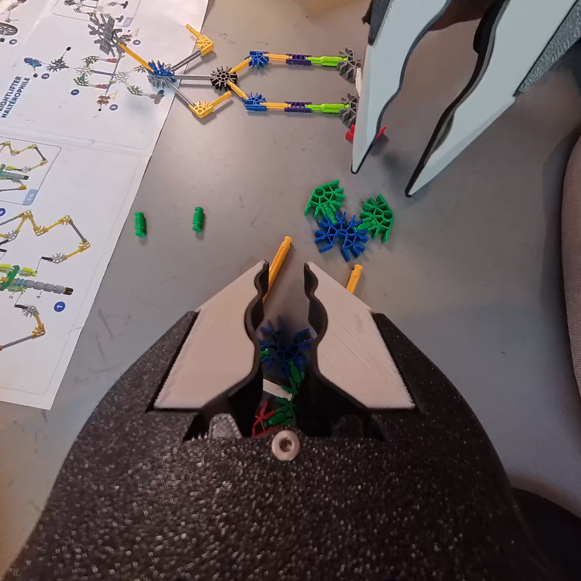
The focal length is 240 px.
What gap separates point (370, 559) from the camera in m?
0.038

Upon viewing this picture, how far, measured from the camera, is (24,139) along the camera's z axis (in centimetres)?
19.4

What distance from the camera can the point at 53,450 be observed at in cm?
14.0

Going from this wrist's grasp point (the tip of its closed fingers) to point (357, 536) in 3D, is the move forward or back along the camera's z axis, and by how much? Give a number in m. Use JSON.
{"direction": "back", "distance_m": 0.112}

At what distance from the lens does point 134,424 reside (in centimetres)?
5.9

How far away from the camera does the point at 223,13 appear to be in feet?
0.778

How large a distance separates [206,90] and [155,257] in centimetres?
15.8

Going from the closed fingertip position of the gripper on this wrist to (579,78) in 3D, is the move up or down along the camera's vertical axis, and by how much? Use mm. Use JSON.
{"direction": "up", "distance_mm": 181}

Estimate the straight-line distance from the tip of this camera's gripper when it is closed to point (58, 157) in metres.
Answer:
0.205

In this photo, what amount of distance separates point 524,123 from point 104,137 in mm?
353

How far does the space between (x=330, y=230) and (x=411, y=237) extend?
0.061 meters

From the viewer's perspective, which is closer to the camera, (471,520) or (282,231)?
(471,520)

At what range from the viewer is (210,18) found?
0.235m

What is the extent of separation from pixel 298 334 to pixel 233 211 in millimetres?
104

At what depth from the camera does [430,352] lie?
0.526 ft

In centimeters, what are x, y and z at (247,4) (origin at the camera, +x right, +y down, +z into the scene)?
(-4.3, -28.3, 24.1)

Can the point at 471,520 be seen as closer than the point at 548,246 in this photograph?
Yes

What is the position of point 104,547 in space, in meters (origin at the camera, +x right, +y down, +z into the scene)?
(-0.030, 0.041, 0.039)

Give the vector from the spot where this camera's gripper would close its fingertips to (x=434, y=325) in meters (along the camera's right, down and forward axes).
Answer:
(0.097, 0.038, 0.012)

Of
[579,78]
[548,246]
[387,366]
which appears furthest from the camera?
[579,78]

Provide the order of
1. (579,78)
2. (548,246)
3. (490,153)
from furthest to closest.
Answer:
(579,78), (490,153), (548,246)

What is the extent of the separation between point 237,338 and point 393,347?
2.08 inches

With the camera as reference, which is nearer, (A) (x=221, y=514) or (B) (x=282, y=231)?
(A) (x=221, y=514)

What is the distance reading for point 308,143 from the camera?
20.1 centimetres

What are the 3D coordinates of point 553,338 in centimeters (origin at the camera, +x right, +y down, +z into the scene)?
(17.7, 3.2, 16.4)

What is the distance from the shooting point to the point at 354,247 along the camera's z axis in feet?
0.564
